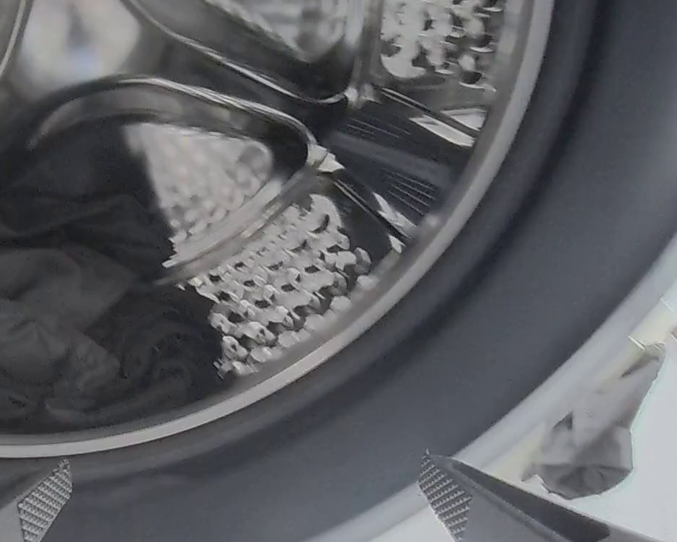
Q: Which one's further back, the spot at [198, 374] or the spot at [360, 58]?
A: The spot at [360, 58].
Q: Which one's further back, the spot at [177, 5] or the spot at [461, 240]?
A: The spot at [177, 5].
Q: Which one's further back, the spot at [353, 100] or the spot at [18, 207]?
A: The spot at [353, 100].
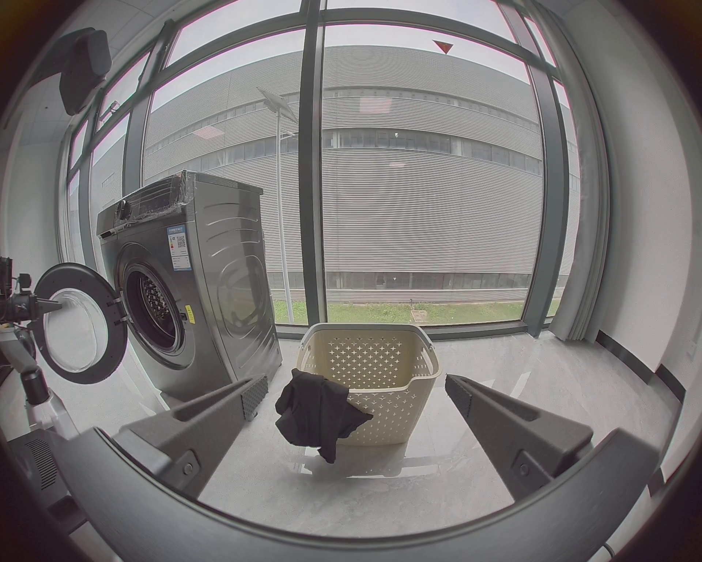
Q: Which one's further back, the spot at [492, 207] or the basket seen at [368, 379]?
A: The spot at [492, 207].
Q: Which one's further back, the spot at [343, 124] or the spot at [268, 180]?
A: The spot at [268, 180].
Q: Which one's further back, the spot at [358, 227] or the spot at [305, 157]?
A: The spot at [358, 227].
